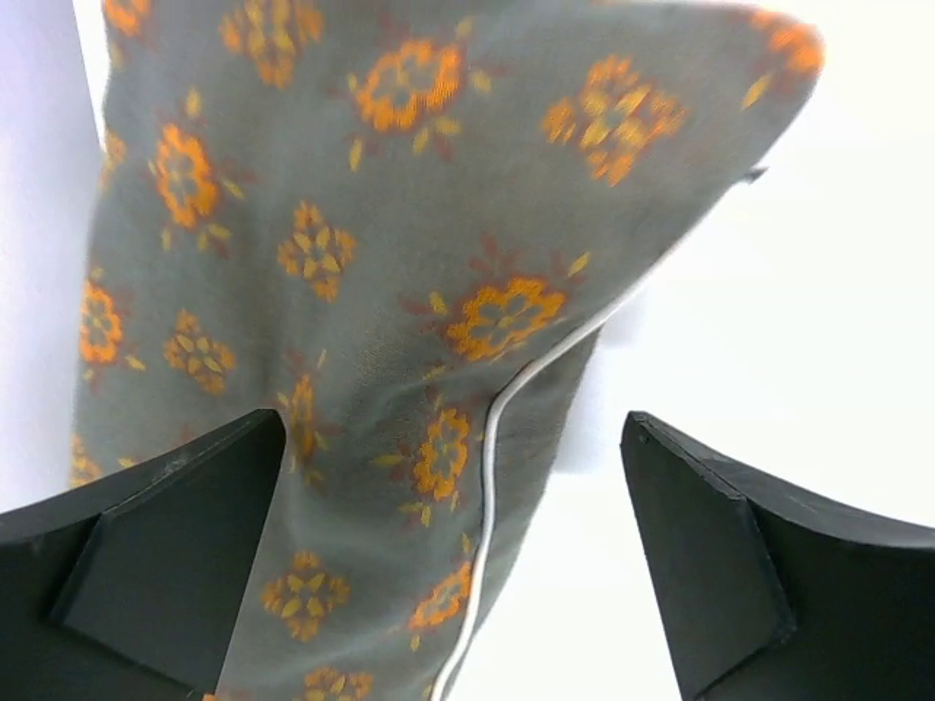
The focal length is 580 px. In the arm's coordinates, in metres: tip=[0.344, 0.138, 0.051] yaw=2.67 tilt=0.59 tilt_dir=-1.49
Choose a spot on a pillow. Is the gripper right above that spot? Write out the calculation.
Pillow: at (365, 249)
Where the gripper would land: (433, 412)
Error right in the image ≈ -0.008 m
Error up in the image ≈ 0.045 m
Image right, in the arm's axes = (cos(yaw), sin(yaw)) = (cos(2.67), sin(2.67)) = (-0.891, 0.454)
Image up, in the arm's axes = (-sin(yaw), cos(yaw)) = (-0.454, -0.891)
Move = error right × image right + error up × image up = -0.008 × (-0.891, 0.454) + 0.045 × (-0.454, -0.891) = (-0.013, -0.044) m
New position = tip + move = (0.344, 0.138) + (-0.013, -0.044) = (0.331, 0.094) m
Distance to move = √((-0.013)² + (-0.044)²) = 0.046 m
Lined up (within 0.02 m)? 0.046 ≥ 0.02, so no
